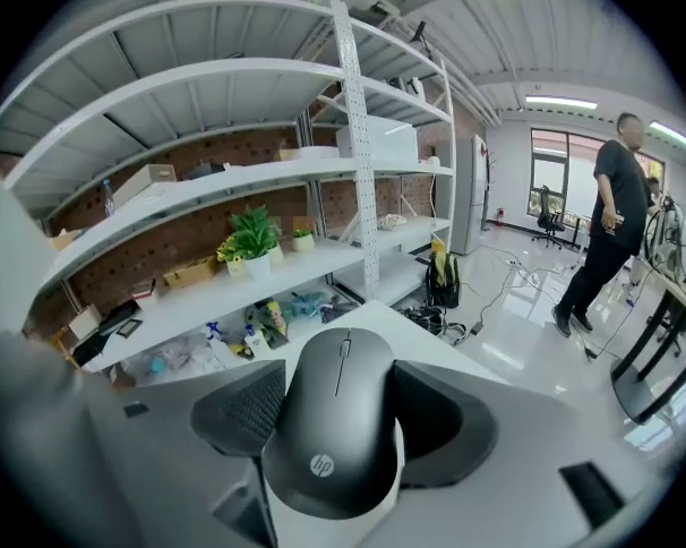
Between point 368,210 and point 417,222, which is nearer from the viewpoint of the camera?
point 368,210

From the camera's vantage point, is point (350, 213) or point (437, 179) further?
point (437, 179)

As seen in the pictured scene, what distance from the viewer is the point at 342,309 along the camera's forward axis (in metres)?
1.12

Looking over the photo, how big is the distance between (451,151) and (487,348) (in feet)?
4.99

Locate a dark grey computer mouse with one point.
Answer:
[337,421]

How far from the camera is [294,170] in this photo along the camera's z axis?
0.57 meters

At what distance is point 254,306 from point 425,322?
125.4cm

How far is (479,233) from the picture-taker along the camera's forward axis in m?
2.29

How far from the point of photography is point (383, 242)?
1011mm

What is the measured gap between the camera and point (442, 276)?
1250mm

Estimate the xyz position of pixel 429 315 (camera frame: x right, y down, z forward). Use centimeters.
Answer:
(59.9, 28.3, 111.0)

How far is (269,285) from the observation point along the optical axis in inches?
26.36

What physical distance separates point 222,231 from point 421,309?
150.0 cm

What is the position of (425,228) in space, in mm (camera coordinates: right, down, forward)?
(591, -331, 1167)

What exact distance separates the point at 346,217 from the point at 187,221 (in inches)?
50.77

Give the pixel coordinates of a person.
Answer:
(616, 207)

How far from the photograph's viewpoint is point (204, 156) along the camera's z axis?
79.7 centimetres

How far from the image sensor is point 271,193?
3.707ft

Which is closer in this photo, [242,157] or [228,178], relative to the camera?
[228,178]
